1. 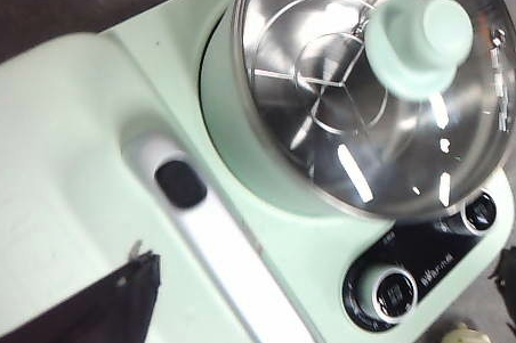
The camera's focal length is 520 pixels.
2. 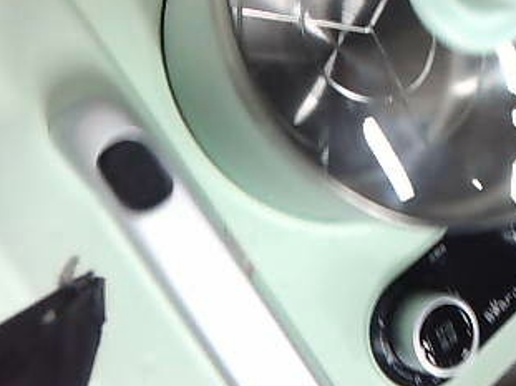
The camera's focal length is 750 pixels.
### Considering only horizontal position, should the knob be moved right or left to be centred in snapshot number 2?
Left

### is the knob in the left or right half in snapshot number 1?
Right

